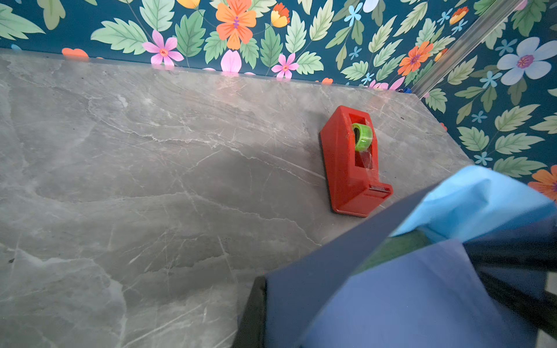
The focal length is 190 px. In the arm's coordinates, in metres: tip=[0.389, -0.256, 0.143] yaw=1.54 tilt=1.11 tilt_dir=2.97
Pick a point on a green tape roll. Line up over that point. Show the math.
Green tape roll: at (362, 131)
Spot straight below the gripper: (229, 308)
Error right in the picture ≈ 0.158 m
Error up in the picture ≈ 0.197 m
Picture right, in the arm's axes = (cos(yaw), sin(yaw)) = (cos(1.54), sin(1.54)) = (0.031, 1.000)
Picture up, in the arm's axes = (-sin(yaw), cos(yaw)) = (-1.000, 0.031)
Move = error right · picture right + error up · picture up = 0.158 · (0.031, 1.000) + 0.197 · (-1.000, 0.031) = (-0.192, 0.164) m
New position = tip + move = (0.389, -0.256) + (-0.192, 0.164) = (0.197, -0.092) m
Distance to move = √((-0.192)² + 0.164²) = 0.253 m
Lined up to begin with (within 0.02 m)? 0.253 ≥ 0.02, so no
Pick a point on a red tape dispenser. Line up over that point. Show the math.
Red tape dispenser: at (358, 192)
Spot straight below the gripper: (229, 308)
Error right in the picture ≈ 0.144 m
Error up in the picture ≈ 0.113 m
Picture right, in the arm's axes = (cos(yaw), sin(yaw)) = (cos(1.54), sin(1.54)) = (0.031, 1.000)
Picture up, in the arm's axes = (-sin(yaw), cos(yaw)) = (-1.000, 0.031)
Move = error right · picture right + error up · picture up = 0.144 · (0.031, 1.000) + 0.113 · (-1.000, 0.031) = (-0.109, 0.148) m
New position = tip + move = (0.389, -0.256) + (-0.109, 0.148) = (0.280, -0.108) m
Distance to move = √((-0.109)² + 0.148²) = 0.184 m
Lined up to begin with (within 0.02 m)? 0.184 ≥ 0.02, so no
